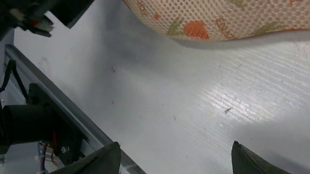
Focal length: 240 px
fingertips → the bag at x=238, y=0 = 10.3cm
